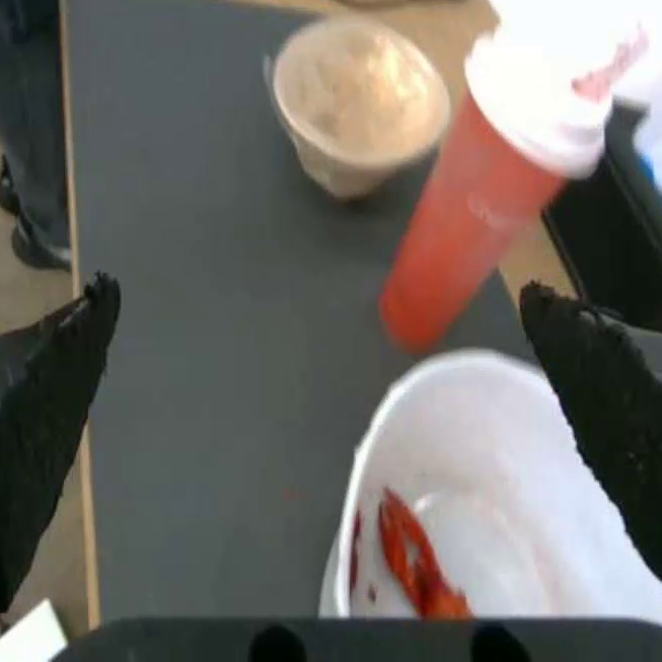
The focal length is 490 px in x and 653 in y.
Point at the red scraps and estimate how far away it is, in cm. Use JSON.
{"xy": [416, 566], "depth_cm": 31.4}
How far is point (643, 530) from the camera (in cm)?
8.7
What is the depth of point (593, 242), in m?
0.516
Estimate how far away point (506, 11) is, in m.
0.825
